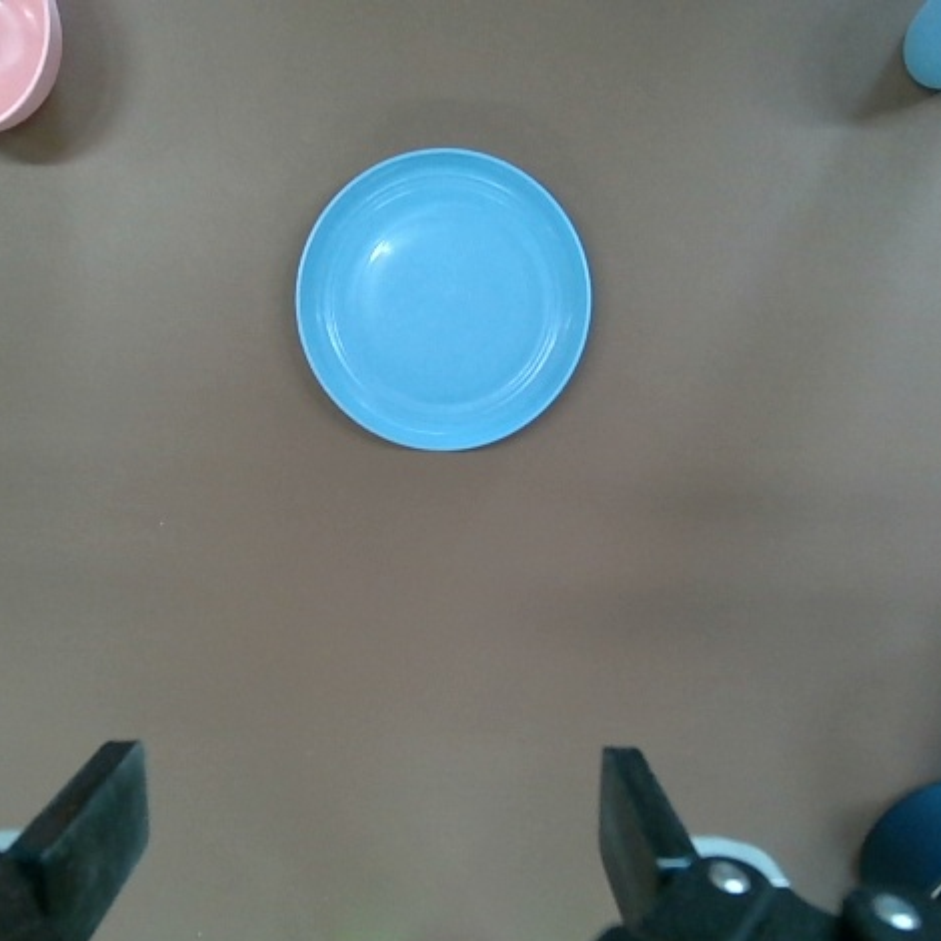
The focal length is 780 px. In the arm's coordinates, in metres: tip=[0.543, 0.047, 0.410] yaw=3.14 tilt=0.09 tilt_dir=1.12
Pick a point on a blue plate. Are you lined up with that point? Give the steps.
Blue plate: pixel (441, 279)
Spot straight below the gripper: (433, 452)
Error right in the picture ≈ 0.007 m
Error up in the picture ≈ 0.123 m
Picture right, in the arm's axes = (cos(yaw), sin(yaw)) = (cos(3.14), sin(3.14)) = (-1.000, 0.002)
Picture up, in the arm's axes = (-sin(yaw), cos(yaw)) = (-0.002, -1.000)
Move = error right · picture right + error up · picture up = 0.007 · (-1.000, 0.002) + 0.123 · (-0.002, -1.000) = (-0.007, -0.123) m
Target = tip + move = (0.543, 0.047) + (-0.007, -0.123) = (0.536, -0.076) m
Length of the move = √((-0.007)² + (-0.123)²) = 0.123 m
Lined up (within 0.02 m)? 0.123 ≥ 0.02, so no
